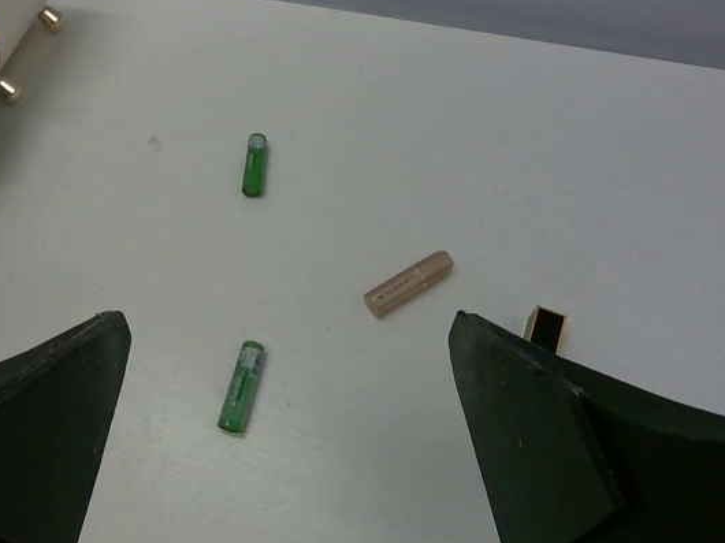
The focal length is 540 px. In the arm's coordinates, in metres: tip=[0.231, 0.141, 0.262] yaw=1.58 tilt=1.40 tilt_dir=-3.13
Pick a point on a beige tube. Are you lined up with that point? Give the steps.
Beige tube: pixel (434, 267)
Going straight down, the gripper lands at: (308, 476)
Gap right in the picture ≈ 0.106 m
Gap up in the picture ≈ 0.157 m
Picture right, in the arm's axes = (cos(yaw), sin(yaw)) = (cos(1.58), sin(1.58)) = (-0.009, 1.000)
Picture up, in the arm's axes = (-sin(yaw), cos(yaw)) = (-1.000, -0.009)
Move = gap right × picture right + gap up × picture up = 0.106 × (-0.009, 1.000) + 0.157 × (-1.000, -0.009) = (-0.158, 0.105) m
Target = tip + move = (0.231, 0.141) + (-0.158, 0.105) = (0.073, 0.246) m
Distance to move = √((-0.158)² + 0.105²) = 0.190 m
Lined up (within 0.02 m)? 0.190 ≥ 0.02, so no
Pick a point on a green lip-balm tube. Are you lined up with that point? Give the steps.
Green lip-balm tube: pixel (245, 376)
Going straight down, the gripper lands at: (308, 476)
Gap right in the picture ≈ -0.045 m
Gap up in the picture ≈ 0.067 m
Picture right, in the arm's axes = (cos(yaw), sin(yaw)) = (cos(1.58), sin(1.58)) = (-0.009, 1.000)
Picture up, in the arm's axes = (-sin(yaw), cos(yaw)) = (-1.000, -0.009)
Move = gap right × picture right + gap up × picture up = -0.045 × (-0.009, 1.000) + 0.067 × (-1.000, -0.009) = (-0.067, -0.046) m
Target = tip + move = (0.231, 0.141) + (-0.067, -0.046) = (0.164, 0.095) m
Distance to move = √((-0.067)² + (-0.046)²) = 0.081 m
Lined up (within 0.02 m)? 0.081 ≥ 0.02, so no
